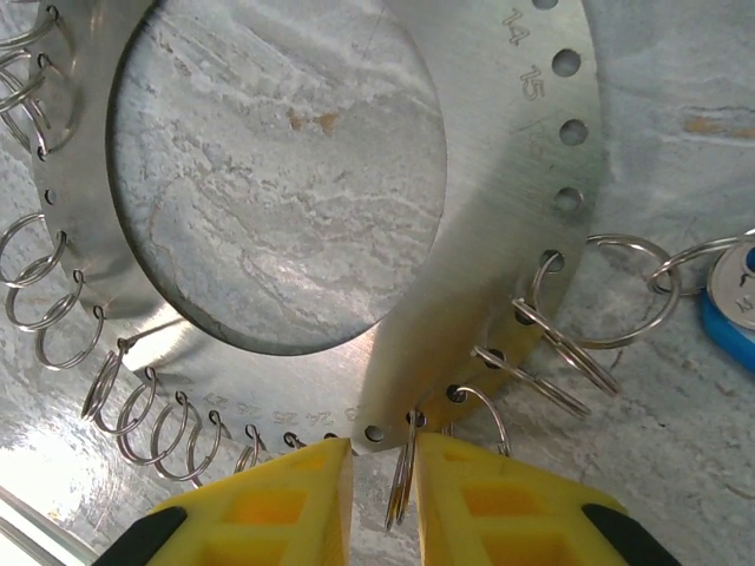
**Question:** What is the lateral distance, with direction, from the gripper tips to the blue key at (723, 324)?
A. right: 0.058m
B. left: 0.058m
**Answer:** A. right: 0.058m

